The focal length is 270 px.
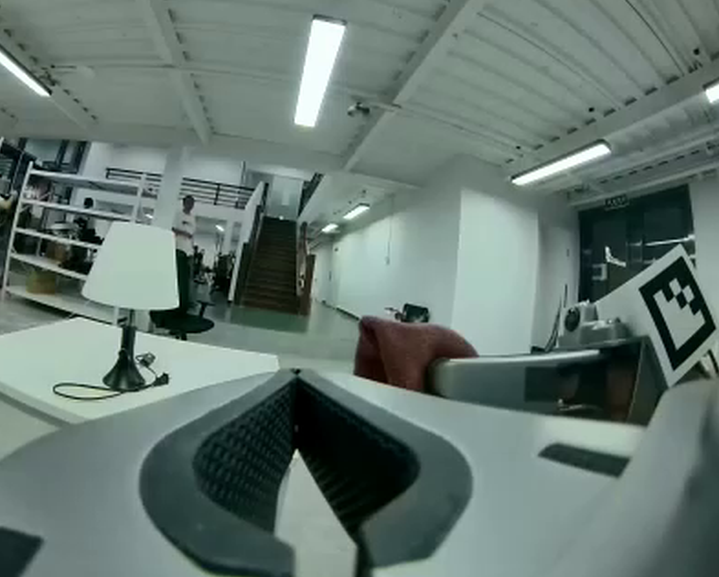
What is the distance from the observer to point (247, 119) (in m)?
2.734

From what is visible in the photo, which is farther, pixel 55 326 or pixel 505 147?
pixel 505 147

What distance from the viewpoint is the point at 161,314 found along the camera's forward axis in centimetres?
215.8

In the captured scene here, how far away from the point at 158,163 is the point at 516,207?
6025mm

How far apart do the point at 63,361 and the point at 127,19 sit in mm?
2581

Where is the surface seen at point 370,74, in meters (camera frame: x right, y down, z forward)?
(0.183, -1.799, 1.975)

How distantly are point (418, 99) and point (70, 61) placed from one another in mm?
3643

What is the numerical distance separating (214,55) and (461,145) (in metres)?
2.829

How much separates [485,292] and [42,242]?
6.141 meters

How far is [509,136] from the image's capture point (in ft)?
8.887

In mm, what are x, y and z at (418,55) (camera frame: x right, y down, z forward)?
(532, -1675, 1663)

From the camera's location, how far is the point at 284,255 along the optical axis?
15.197ft

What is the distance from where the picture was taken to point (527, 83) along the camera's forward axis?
6.132ft

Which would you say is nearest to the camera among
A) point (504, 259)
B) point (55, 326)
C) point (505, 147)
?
point (55, 326)

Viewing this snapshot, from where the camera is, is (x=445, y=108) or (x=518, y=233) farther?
(x=518, y=233)

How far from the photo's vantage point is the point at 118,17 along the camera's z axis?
0.977 metres

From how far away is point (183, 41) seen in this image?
1.414 metres

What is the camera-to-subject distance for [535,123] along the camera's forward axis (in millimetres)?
2389

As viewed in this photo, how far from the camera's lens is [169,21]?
1148 millimetres

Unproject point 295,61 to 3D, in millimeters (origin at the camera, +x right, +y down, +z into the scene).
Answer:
(-449, -1903, 1816)

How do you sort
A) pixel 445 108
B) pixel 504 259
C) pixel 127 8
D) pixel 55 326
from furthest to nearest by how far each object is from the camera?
pixel 504 259
pixel 445 108
pixel 127 8
pixel 55 326

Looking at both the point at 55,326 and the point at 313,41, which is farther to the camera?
the point at 313,41

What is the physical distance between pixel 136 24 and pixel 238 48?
36.23 inches
